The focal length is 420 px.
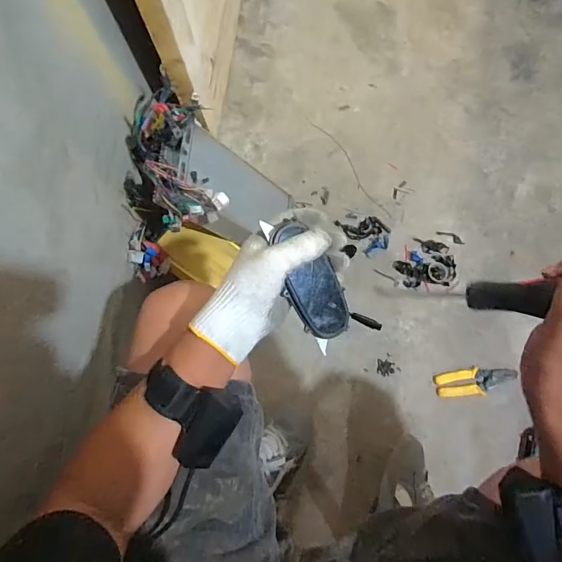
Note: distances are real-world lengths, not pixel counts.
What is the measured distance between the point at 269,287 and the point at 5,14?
0.409 m

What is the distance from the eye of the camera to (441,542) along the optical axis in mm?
462

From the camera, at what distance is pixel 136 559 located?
16.10 inches

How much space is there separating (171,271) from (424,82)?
78.9 centimetres

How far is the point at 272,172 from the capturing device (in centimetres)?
99.2

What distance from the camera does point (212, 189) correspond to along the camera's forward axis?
68.0cm

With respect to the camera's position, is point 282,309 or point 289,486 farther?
point 289,486

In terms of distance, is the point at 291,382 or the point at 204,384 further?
the point at 291,382

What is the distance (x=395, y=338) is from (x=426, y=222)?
0.908 ft

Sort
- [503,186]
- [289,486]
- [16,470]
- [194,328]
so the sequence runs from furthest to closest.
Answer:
[503,186] > [289,486] > [16,470] > [194,328]

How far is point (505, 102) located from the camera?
39.74 inches

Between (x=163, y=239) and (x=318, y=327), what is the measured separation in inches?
18.41

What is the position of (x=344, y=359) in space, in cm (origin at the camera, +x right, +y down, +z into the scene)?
(13.0, 15.4, 85.3)

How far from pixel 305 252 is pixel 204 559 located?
0.327 metres

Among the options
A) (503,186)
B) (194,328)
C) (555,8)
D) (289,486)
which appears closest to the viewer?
(194,328)

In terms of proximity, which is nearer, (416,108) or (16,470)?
(16,470)

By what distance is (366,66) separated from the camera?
105.4cm

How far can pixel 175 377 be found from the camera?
403 mm

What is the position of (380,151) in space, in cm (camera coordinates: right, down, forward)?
(24.6, -32.0, 98.9)

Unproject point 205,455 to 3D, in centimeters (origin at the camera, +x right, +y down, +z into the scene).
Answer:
(-6.8, 15.7, 39.6)

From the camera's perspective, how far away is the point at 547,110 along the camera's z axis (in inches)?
39.91

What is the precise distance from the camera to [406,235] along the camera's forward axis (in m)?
0.928

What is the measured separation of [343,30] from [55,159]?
863 mm
